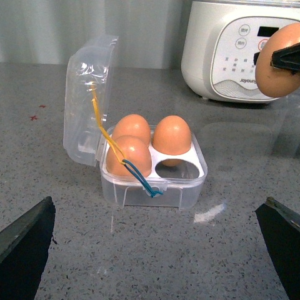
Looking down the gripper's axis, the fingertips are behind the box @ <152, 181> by 9.6 cm.
